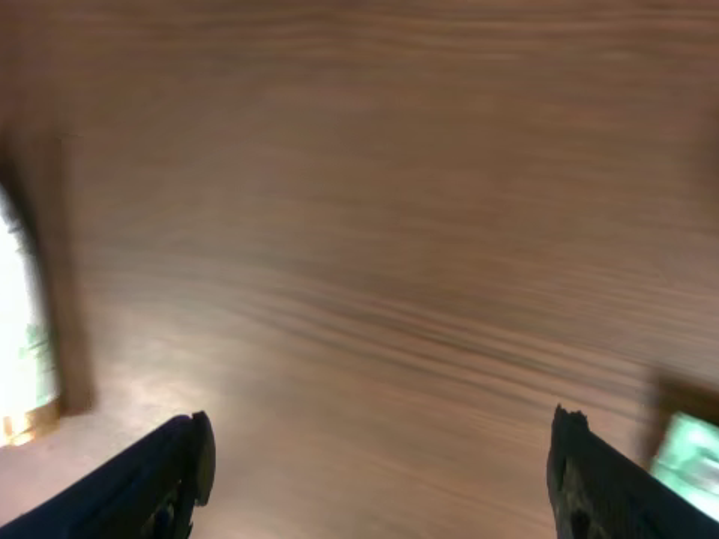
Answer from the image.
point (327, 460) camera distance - 31.1 cm.
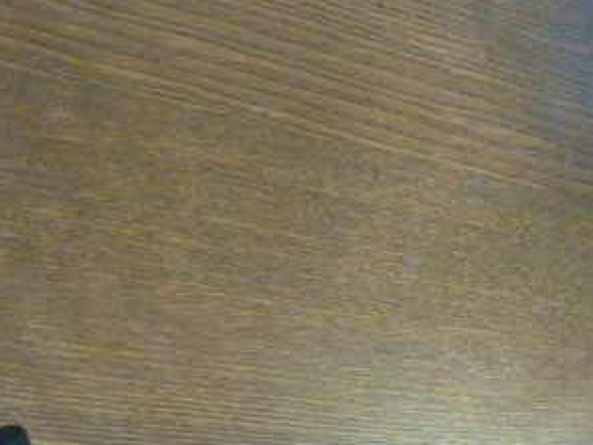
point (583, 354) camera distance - 30.1 cm.
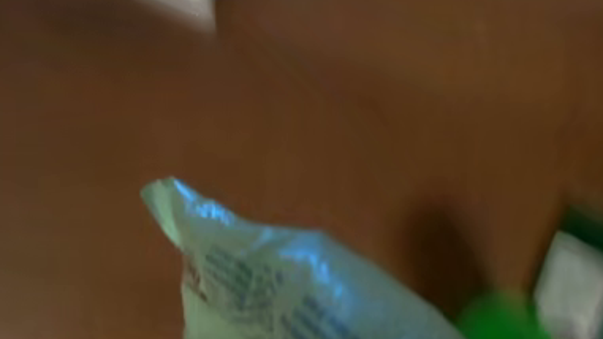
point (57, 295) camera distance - 40.0 cm.
